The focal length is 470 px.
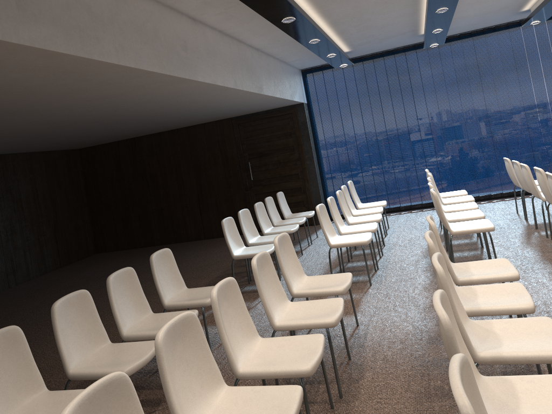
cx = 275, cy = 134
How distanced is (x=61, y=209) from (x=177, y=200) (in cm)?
247

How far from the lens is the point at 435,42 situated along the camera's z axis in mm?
7952

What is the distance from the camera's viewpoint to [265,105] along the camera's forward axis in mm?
8763

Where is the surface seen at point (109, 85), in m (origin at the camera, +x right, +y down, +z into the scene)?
(-1.53, -0.44, 4.35)

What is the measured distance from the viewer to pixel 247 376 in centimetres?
252

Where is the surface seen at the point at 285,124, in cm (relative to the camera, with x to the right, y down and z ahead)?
(20, -20, 963)

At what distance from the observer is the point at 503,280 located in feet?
10.7

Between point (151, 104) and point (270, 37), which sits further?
point (270, 37)

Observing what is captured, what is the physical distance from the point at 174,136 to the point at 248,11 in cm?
566

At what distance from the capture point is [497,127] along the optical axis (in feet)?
28.4

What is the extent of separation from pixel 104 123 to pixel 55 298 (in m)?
2.75

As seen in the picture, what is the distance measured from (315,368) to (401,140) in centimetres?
712

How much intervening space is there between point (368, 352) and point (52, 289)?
6188mm

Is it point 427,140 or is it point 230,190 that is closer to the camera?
point 427,140

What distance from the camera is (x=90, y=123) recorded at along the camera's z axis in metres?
6.80

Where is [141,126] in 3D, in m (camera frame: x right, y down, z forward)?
(-2.43, -0.13, 8.55)

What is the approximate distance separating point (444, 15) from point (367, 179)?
163 inches

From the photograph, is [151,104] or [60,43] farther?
[151,104]

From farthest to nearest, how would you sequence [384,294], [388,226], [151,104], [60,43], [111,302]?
[388,226], [151,104], [384,294], [111,302], [60,43]

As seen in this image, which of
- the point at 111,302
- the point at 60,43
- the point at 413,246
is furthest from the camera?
the point at 413,246

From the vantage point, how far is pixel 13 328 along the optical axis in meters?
2.68

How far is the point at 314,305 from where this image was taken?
3.38 m

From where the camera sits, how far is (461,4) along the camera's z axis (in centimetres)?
655
